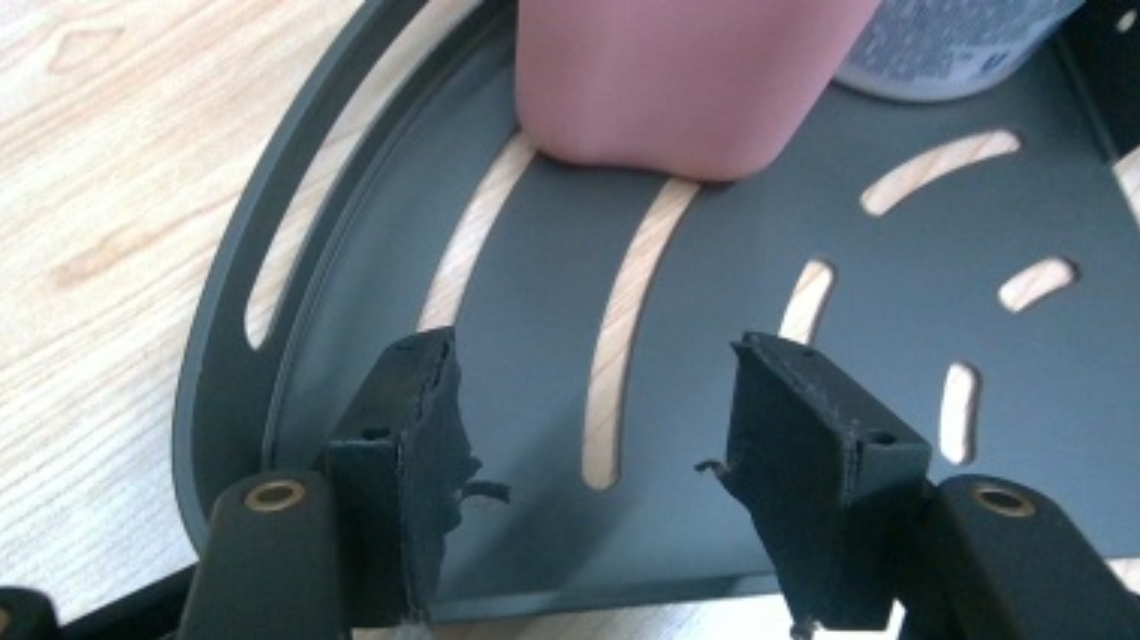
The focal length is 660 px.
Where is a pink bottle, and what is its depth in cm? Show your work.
Position in the image: (671, 86)
Edge pixels: (517, 90), (818, 90)
Size in pixels = 818 − 517 = 301 px
True size ≈ 6.4 cm
Depth = focal length × true size / size in pixels = 660 × 6.4 / 301 = 14.0 cm
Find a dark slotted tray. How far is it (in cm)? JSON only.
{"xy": [649, 541], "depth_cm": 13.4}
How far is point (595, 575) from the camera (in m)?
0.131
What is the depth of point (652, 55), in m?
0.128
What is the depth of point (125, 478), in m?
0.133
